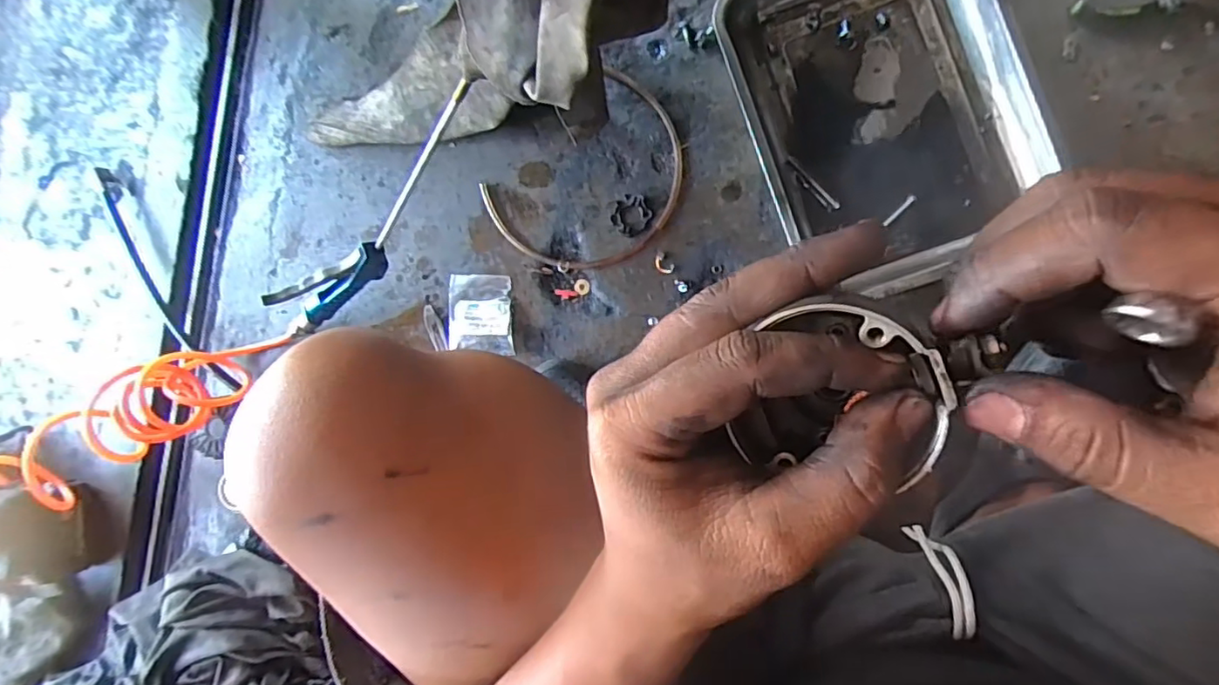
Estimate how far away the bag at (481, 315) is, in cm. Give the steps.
Opposite edges: (481, 274), (481, 350)
Physical size ~ 8.5 cm
Size in the image = 350 - 274 = 76 px
Focal length ~ 600 px
Depth = focal length * physical size / size in the image = 600 * 8.5 / 76 = 67.1 cm
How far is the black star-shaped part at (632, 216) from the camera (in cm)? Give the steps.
Opposite edges: (610, 216), (653, 216)
Physical size ~ 4.7 cm
Size in the image = 653 - 610 = 43 px
Depth = focal length * physical size / size in the image = 600 * 4.7 / 43 = 65.6 cm
